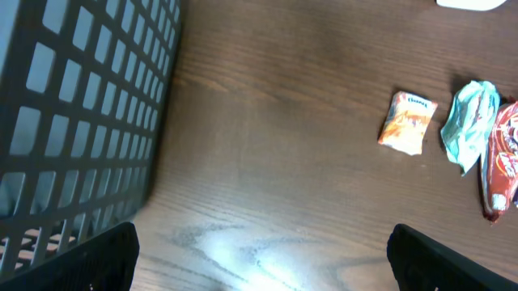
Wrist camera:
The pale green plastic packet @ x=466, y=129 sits 328 mm from the camera.
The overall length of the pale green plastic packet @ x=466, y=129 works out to 114 mm.
